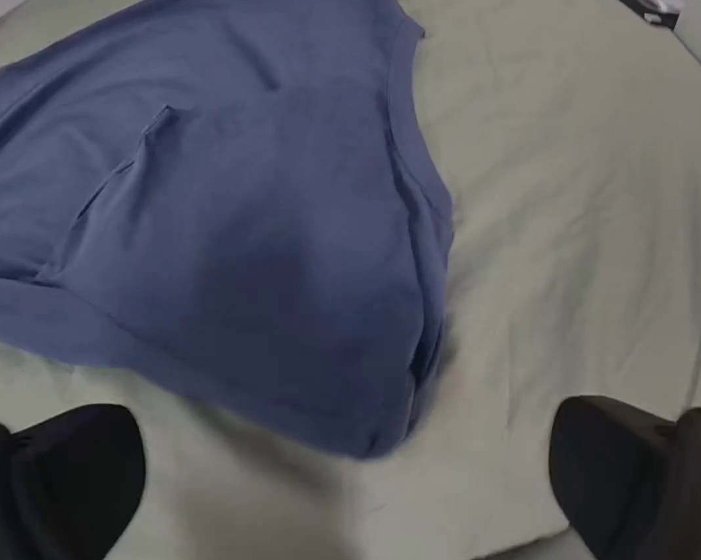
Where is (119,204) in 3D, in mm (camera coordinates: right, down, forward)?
(-154, -47, 214)

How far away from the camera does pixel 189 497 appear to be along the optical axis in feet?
0.487

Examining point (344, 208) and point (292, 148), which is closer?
point (344, 208)

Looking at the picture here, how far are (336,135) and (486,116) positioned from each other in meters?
0.100

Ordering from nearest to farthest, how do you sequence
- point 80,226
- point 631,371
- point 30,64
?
point 631,371 → point 80,226 → point 30,64

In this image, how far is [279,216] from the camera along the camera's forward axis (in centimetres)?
20.1

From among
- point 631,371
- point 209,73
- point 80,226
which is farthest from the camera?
point 209,73

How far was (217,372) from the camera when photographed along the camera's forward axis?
0.169 metres

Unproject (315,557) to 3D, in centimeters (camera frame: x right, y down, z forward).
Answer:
(-1.4, 12.4, 13.7)

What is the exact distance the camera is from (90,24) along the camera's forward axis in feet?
1.168

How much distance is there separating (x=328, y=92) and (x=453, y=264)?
0.495 ft

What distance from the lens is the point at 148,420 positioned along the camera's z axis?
16.3 cm

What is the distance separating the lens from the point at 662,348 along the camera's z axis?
15.3 cm

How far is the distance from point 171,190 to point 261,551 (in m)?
0.208

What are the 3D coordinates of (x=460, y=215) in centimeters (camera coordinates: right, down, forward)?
(5.9, -3.4, 19.3)

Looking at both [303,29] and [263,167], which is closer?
[263,167]

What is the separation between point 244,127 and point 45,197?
176mm

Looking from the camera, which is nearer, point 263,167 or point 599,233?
point 599,233

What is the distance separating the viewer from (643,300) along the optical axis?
0.537ft

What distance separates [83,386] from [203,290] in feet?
0.302

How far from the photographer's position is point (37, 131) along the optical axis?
10.49 inches

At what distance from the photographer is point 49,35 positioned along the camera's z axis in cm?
38.6

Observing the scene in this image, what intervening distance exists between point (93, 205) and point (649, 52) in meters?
0.512
